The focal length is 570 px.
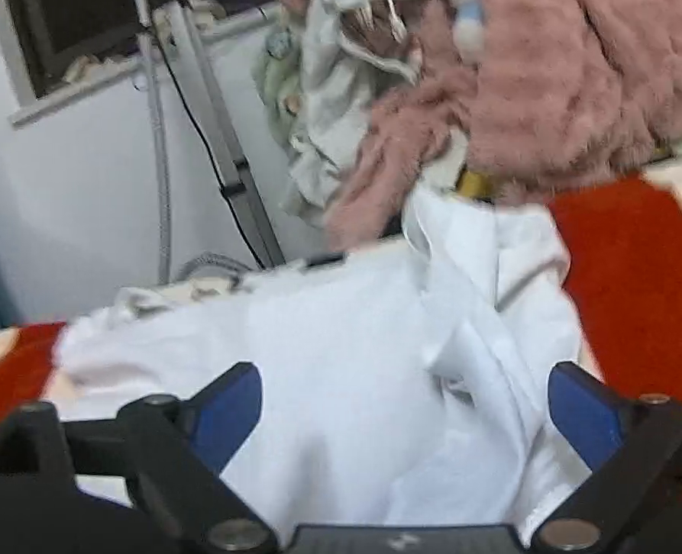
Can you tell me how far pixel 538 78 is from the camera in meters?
0.716

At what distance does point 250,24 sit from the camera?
4.153 ft

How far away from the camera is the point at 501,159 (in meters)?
0.773

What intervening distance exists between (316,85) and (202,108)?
0.276 metres

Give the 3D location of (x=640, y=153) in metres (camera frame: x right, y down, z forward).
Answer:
(0.471, -0.192, 0.796)

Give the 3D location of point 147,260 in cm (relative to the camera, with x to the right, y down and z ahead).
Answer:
(-55.4, -4.1, 156.4)

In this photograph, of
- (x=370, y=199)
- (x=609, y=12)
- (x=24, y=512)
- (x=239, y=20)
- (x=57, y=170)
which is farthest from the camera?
(x=57, y=170)

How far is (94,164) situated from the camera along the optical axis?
57.46 inches

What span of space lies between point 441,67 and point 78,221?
3.791 ft

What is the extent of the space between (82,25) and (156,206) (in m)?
0.584

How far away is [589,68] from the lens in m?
0.735

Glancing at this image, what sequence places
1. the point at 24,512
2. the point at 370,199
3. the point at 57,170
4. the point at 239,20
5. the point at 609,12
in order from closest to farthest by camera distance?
1. the point at 24,512
2. the point at 609,12
3. the point at 370,199
4. the point at 239,20
5. the point at 57,170

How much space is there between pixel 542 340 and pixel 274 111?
105.3 cm

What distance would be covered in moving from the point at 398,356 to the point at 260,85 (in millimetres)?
1091

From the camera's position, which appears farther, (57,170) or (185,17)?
(57,170)

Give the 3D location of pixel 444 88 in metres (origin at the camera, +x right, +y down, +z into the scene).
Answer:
(0.162, -0.302, 0.869)

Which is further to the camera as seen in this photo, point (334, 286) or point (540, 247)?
point (334, 286)

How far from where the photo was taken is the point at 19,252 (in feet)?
5.144

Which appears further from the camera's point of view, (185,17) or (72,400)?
(185,17)

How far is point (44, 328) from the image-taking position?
41.6 cm

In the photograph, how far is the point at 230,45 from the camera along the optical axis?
4.132ft

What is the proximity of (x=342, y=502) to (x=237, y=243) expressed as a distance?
1268 mm

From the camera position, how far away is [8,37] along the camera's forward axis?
4.383ft
